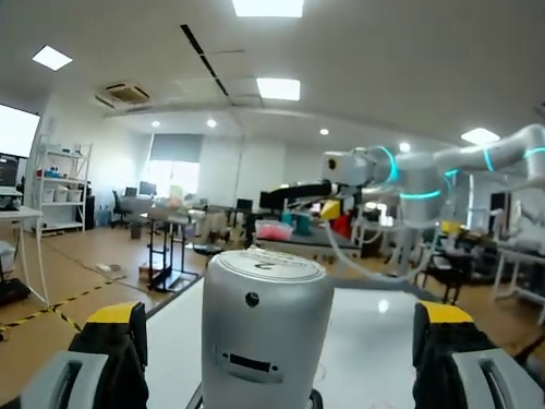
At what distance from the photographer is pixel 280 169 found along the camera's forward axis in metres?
5.053

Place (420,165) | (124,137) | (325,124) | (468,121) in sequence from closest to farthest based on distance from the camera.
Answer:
1. (420,165)
2. (468,121)
3. (325,124)
4. (124,137)

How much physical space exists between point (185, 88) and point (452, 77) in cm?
375.6

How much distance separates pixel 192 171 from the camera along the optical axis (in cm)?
501.7

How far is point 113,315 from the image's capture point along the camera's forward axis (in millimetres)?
71

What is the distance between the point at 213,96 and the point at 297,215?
2735 millimetres

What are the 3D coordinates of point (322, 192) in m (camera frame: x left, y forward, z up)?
(-0.105, 0.483, 0.026)

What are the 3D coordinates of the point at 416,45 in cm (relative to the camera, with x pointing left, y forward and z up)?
(-136.4, 149.7, 154.9)

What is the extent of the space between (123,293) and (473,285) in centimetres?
487.4

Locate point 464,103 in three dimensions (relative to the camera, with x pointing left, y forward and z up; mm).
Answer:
(-2594, 2092, 1403)

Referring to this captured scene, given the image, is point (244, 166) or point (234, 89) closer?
point (234, 89)

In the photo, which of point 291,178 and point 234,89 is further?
point 291,178

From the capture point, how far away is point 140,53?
205.4 cm

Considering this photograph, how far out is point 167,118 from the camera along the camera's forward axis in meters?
4.181

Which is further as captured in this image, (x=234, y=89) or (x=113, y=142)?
(x=113, y=142)

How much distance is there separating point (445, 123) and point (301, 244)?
11.313 ft

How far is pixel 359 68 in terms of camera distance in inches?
86.65

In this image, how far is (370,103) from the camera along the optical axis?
3.009m

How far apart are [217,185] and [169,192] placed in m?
2.906

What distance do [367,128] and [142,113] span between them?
14.396ft

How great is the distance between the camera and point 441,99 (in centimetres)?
226.1

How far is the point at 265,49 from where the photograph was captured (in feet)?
7.003

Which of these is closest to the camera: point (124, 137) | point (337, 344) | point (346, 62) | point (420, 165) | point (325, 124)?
point (337, 344)
